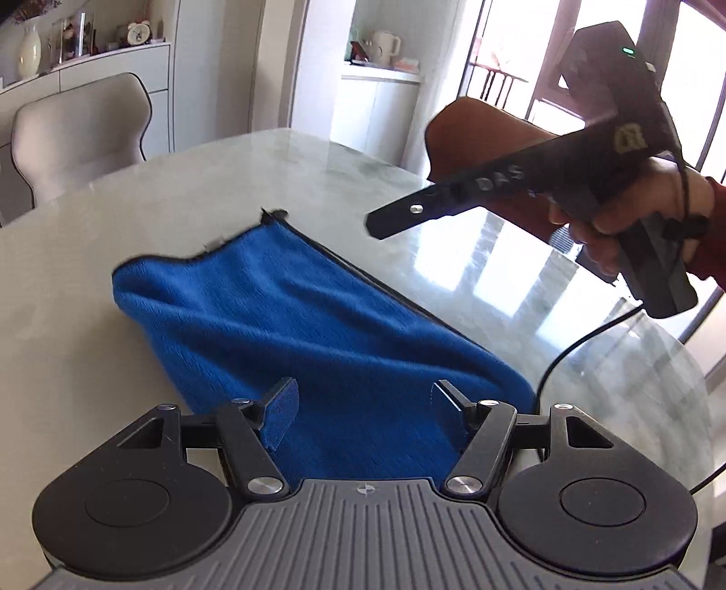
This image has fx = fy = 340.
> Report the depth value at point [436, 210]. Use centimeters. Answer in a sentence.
The distance from the camera to point [436, 210] is 16.2 cm.
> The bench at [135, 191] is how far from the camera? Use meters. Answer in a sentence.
In this image, the depth of the bench at [135, 191] is roughly 0.317 m.
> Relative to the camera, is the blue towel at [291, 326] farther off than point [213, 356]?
Yes.
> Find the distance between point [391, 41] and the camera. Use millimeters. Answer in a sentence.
The z-distance from the camera to point [391, 41] is 1721 mm.
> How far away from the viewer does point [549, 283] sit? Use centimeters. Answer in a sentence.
The camera sees point [549, 283] at a depth of 30.6 cm.
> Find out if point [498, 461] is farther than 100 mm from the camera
No.
